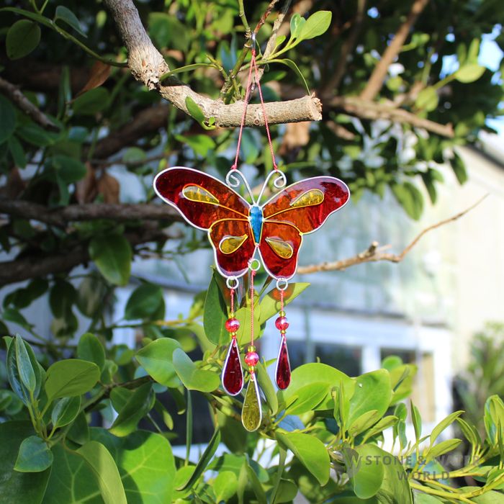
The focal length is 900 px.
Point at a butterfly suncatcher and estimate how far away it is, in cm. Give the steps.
Position in the image: (252, 242)
Edge pixels: (252, 49), (258, 426)
Size in the image = √((258 - 252)² + (426 - 49)²) = 377 px
True size ≈ 27.6 cm
Distance = focal length · true size / size in the image = 900 · 27.6 / 377 = 65.9 cm
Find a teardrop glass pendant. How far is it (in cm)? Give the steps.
Position in the image: (252, 406)
Edge pixels: (250, 431), (253, 372)
Size in the image = √((253 - 250)² + (431 - 372)²) = 59 px
True size ≈ 3.9 cm
Distance = focal length · true size / size in the image = 900 · 3.9 / 59 = 59.5 cm
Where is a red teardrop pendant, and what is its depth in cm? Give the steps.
Position in the image: (232, 370)
Edge pixels: (232, 338), (232, 394)
Size in the image = 394 - 338 = 56 px
True size ≈ 3.8 cm
Distance = focal length · true size / size in the image = 900 · 3.8 / 56 = 61.1 cm
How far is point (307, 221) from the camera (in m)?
0.68
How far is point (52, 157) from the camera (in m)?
0.91
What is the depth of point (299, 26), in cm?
62.5
